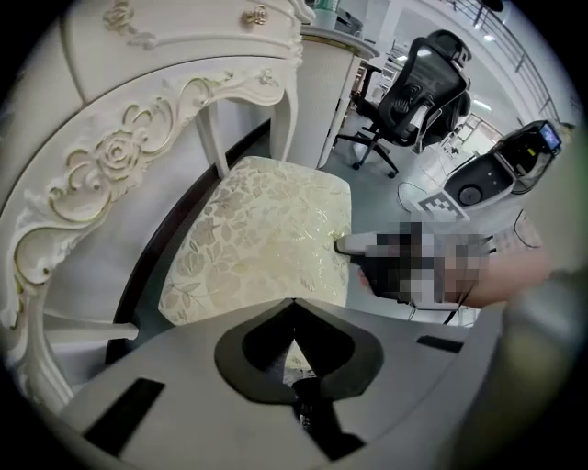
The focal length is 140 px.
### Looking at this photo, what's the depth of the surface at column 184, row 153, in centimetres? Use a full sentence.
As far as I can tell, the surface at column 184, row 153 is 45.7 cm from the camera.

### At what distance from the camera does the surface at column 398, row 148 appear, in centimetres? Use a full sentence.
In this image, the depth of the surface at column 398, row 148 is roughly 148.0 cm.

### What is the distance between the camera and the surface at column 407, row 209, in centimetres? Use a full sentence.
The distance between the lens and the surface at column 407, row 209 is 91.6 cm.

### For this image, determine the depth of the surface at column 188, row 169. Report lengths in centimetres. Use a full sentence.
The camera's distance to the surface at column 188, row 169 comes out to 52.3 cm.

